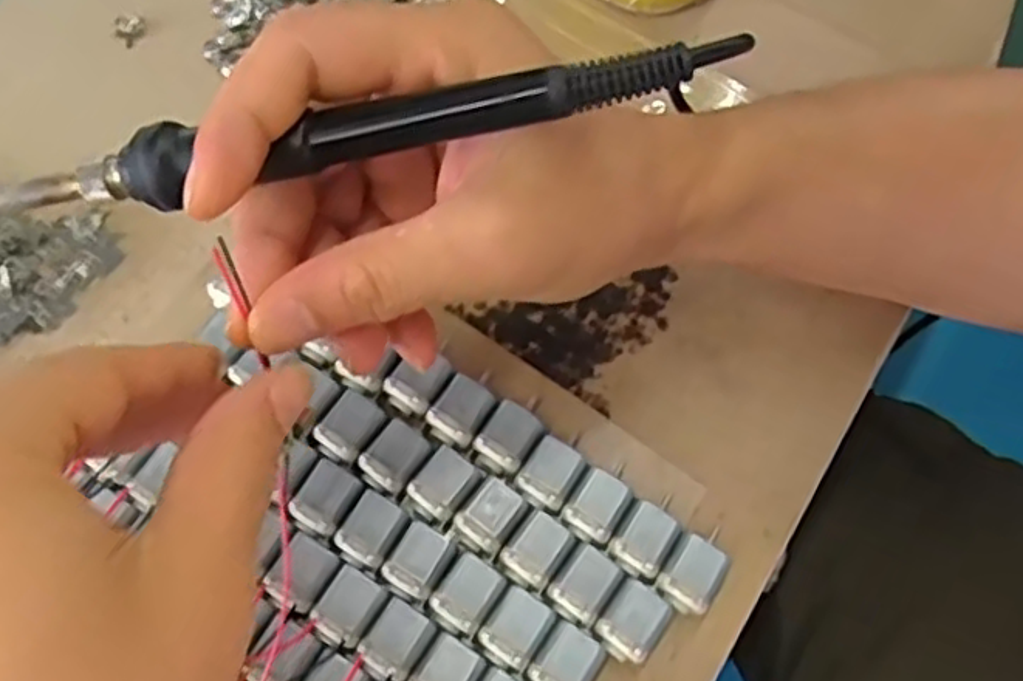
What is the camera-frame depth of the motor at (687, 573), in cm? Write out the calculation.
Edge pixels: (712, 543), (673, 606)
Real span parallel to the image plane: about 2.5 cm
Span in pixels = sqrt((712 - 673)^2 + (606 - 543)^2) = 74 px
Focal length: about 890 px
Distance = focal length * real span / span in pixels = 890 * 2.5 / 74 = 30.1 cm
